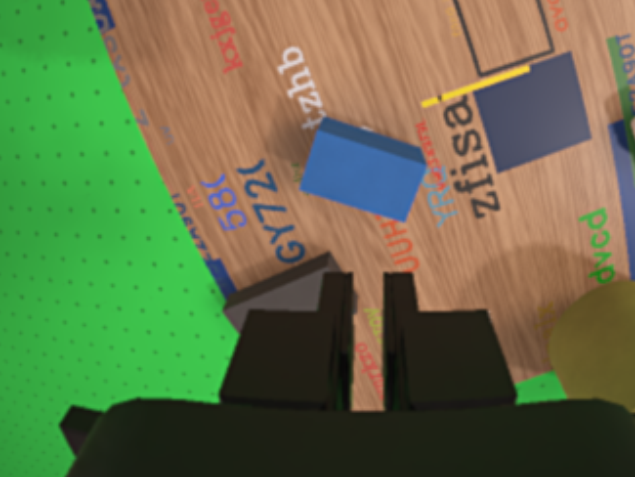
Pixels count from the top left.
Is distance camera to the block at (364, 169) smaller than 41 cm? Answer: yes
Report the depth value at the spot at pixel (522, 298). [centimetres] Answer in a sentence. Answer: The range from the camera to the spot at pixel (522, 298) is 27.9 cm.
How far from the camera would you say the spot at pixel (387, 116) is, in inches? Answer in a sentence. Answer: The camera sees the spot at pixel (387, 116) at a depth of 9.4 in.
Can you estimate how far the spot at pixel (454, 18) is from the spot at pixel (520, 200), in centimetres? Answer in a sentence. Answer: As the crow flies, the spot at pixel (520, 200) to the spot at pixel (454, 18) is 10.5 cm.
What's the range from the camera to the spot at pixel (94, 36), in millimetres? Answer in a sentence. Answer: The spot at pixel (94, 36) sits 234 mm from the camera.
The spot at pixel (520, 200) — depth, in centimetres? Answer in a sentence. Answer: The spot at pixel (520, 200) appears at a camera distance of 25.1 cm.
